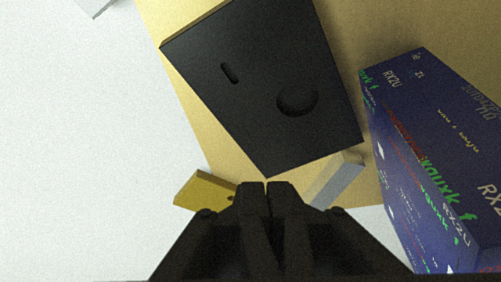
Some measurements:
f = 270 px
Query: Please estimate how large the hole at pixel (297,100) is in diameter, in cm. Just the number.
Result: 3
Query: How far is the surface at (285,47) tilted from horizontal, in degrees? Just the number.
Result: 0
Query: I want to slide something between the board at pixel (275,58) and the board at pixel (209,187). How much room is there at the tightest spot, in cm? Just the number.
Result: 3
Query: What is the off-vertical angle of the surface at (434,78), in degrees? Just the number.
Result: 0
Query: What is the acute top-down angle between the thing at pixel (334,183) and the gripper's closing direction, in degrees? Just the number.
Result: 71
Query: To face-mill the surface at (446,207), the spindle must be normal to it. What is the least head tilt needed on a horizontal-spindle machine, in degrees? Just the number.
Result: 1
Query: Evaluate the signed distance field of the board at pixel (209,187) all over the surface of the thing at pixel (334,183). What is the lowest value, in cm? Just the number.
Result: 5
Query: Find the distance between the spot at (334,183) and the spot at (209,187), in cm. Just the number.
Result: 11
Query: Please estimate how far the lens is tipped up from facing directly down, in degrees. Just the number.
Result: 42
